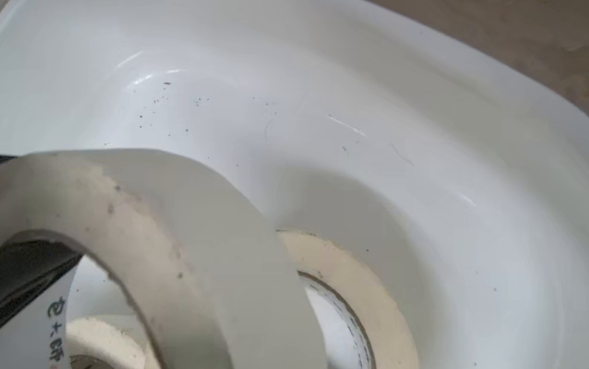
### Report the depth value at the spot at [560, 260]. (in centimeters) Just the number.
24

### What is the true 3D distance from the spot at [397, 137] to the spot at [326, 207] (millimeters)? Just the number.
52

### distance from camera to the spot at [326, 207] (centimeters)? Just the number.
28

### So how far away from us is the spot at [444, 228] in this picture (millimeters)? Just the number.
260

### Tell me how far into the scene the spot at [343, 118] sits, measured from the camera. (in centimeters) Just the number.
29

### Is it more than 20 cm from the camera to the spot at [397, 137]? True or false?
True.

